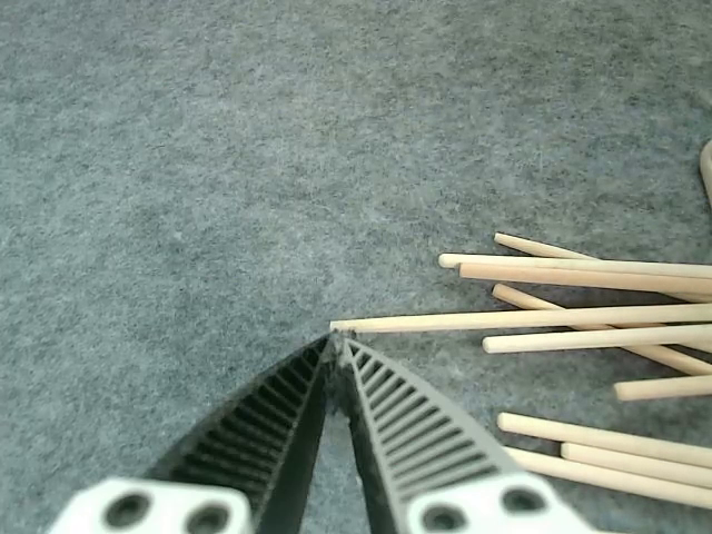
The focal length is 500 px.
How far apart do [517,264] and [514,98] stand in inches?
3.77

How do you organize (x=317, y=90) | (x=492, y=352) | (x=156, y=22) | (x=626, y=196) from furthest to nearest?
1. (x=156, y=22)
2. (x=317, y=90)
3. (x=626, y=196)
4. (x=492, y=352)

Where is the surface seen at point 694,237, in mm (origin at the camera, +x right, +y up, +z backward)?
(127, 10, -188)

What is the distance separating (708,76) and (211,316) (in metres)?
0.242

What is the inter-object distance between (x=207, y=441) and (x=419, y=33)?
0.240 meters

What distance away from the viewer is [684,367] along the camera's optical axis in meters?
0.164

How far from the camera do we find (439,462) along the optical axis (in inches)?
3.40

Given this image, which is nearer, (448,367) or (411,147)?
(448,367)

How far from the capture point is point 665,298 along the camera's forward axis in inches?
7.06

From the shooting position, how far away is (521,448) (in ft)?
0.529

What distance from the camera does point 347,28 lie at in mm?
276

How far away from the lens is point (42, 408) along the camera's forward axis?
0.628 ft

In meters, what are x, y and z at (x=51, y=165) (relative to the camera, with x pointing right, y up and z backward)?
(-0.153, 0.050, -0.255)

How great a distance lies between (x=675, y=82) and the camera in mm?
226

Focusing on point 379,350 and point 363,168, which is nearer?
point 379,350

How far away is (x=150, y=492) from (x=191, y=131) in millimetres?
212

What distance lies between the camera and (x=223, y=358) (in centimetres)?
19.1

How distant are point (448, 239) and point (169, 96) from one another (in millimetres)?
171

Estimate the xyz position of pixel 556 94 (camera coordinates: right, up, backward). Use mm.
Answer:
(93, 78, -232)

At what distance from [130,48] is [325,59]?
0.119 metres

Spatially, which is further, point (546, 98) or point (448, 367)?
point (546, 98)

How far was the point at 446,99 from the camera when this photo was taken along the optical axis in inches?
9.45

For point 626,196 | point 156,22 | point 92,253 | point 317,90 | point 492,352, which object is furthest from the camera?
point 156,22
